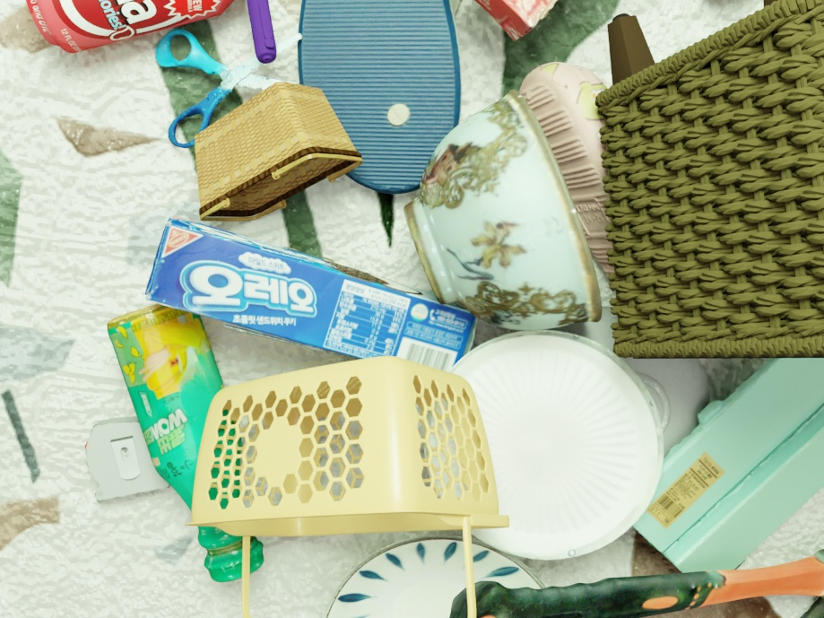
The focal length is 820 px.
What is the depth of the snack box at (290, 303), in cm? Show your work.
Edges: (154, 257), (470, 349)
Real size across the line of sight ≈ 23.1 cm
Apparent size = sqrt((470 - 154)^2 + (349 - 257)^2) = 329 px
Depth = focal length * real size / apparent size = 820 * 23.1 / 329 = 57.6 cm
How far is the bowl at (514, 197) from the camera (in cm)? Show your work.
Edges: (466, 118), (551, 329)
Real size across the line of sight ≈ 15.1 cm
Apparent size = sqrt((551 - 466)^2 + (329 - 118)^2) = 227 px
Depth = focal length * real size / apparent size = 820 * 15.1 / 227 = 54.5 cm
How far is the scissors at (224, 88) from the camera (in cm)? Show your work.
Edges: (161, 39), (301, 39)
Real size across the line of sight ≈ 10.2 cm
Apparent size = 301 - 161 = 140 px
Depth = focal length * real size / apparent size = 820 * 10.2 / 140 = 59.7 cm
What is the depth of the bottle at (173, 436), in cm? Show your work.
Edges: (148, 306), (239, 576)
Real size across the line of sight ≈ 21.1 cm
Apparent size = sqrt((239 - 148)^2 + (576 - 306)^2) = 285 px
Depth = focal length * real size / apparent size = 820 * 21.1 / 285 = 60.7 cm
